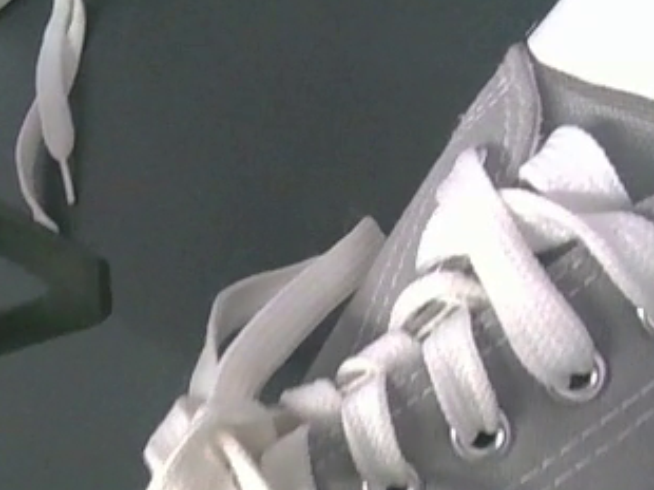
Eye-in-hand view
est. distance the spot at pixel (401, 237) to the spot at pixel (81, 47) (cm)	21.5
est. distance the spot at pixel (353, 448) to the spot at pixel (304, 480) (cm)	0.9
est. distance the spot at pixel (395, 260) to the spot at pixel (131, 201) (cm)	14.9
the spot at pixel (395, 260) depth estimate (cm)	15.5
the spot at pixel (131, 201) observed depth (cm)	28.1
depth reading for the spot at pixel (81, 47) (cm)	32.7
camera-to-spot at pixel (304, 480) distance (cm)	12.5
